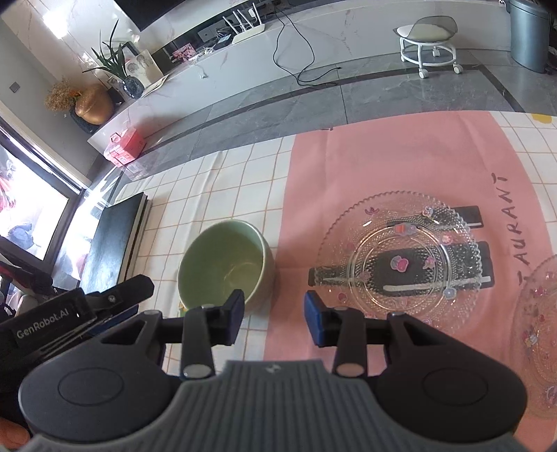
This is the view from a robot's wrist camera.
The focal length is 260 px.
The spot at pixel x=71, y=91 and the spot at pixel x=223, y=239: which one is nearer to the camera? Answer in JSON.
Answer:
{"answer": "spot at pixel x=223, y=239"}
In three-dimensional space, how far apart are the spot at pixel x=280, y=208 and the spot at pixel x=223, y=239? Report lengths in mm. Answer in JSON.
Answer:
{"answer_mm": 78}
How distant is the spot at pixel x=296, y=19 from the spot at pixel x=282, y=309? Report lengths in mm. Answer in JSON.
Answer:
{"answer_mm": 1324}
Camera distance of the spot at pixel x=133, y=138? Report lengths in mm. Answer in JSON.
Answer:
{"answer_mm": 1539}
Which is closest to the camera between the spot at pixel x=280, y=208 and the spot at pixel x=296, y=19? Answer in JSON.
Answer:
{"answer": "spot at pixel x=280, y=208"}
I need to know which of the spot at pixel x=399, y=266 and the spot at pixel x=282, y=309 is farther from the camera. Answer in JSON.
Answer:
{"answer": "spot at pixel x=282, y=309"}
